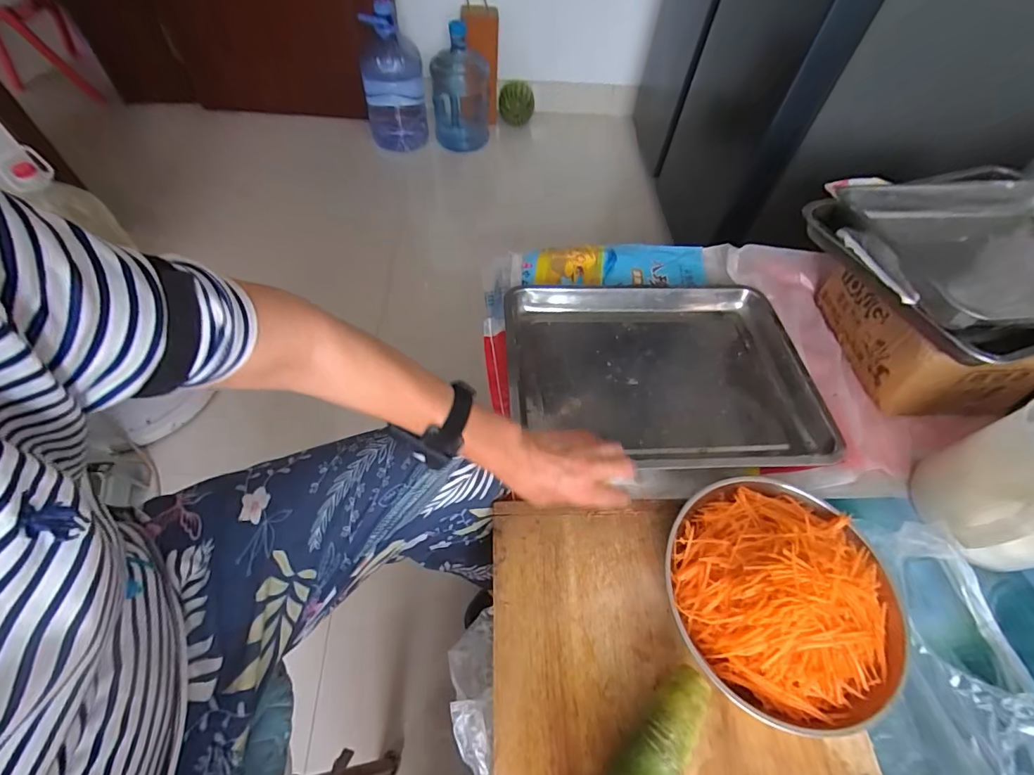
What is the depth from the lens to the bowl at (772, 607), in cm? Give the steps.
Edge pixels: (787, 485), (787, 731)
Physical size parallel to the image plane: about 26.3 cm
Size in pixels = 731 - 485 = 246 px
Focal length: about 460 px
Distance = focal length * physical size / size in pixels = 460 * 26.3 / 246 = 49.2 cm
